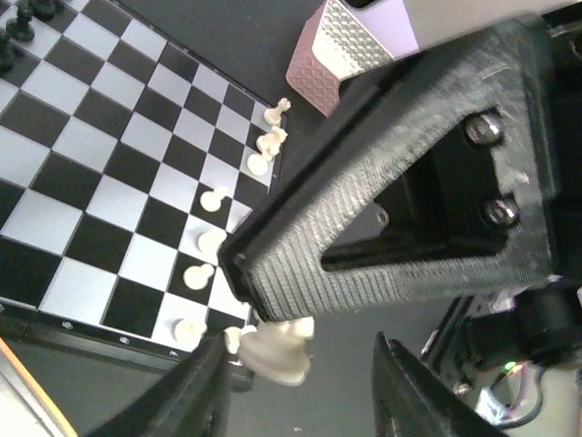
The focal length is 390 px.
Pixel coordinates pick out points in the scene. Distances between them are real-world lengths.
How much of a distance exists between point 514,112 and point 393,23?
2.340ft

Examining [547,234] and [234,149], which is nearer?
[547,234]

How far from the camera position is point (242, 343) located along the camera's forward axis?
88 mm

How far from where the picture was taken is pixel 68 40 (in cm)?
28.5

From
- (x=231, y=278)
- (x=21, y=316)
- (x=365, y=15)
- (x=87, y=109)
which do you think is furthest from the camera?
(x=365, y=15)

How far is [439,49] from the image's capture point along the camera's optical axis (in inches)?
3.64

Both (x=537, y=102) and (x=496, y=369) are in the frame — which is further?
(x=496, y=369)

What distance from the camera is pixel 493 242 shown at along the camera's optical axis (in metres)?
0.096

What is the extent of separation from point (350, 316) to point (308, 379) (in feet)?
0.275

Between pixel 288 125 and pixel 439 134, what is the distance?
1.123 feet

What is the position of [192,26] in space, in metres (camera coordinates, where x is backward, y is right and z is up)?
(-0.406, -0.103, 0.201)

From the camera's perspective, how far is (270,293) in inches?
3.10

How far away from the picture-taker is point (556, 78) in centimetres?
9.1

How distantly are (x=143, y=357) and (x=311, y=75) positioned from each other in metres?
0.359

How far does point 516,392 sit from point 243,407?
0.434 m

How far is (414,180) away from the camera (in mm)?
115

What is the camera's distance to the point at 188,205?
29.2 centimetres

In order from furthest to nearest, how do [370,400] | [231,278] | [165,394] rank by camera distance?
1. [370,400]
2. [231,278]
3. [165,394]

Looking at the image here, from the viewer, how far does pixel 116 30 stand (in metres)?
0.319

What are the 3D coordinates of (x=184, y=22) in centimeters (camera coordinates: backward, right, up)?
(-39.9, -10.9, 20.1)

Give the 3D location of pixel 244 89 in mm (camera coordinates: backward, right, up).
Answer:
(-391, -46, 130)

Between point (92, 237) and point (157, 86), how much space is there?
5.73 inches

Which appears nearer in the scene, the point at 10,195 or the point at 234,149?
the point at 10,195
